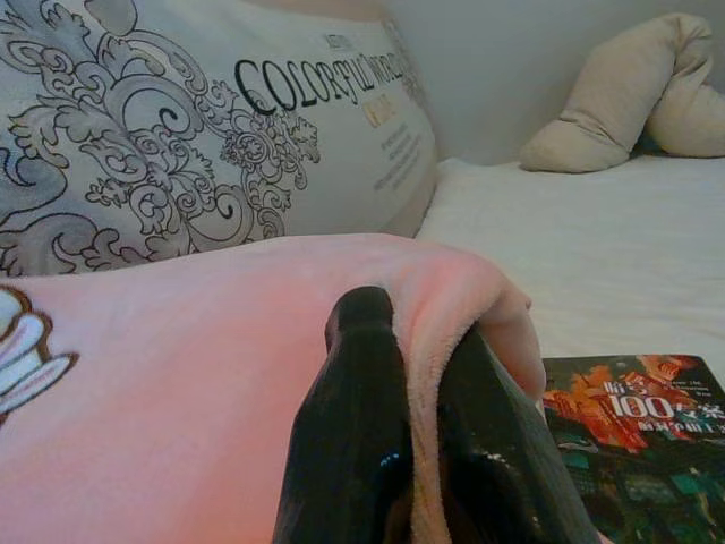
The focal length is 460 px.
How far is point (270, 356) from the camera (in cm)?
11.9
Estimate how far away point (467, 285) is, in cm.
8.3
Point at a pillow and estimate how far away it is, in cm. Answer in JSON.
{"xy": [625, 76], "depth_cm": 100.5}
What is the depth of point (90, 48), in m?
0.322
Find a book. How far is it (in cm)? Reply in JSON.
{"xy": [636, 419], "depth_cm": 36.4}
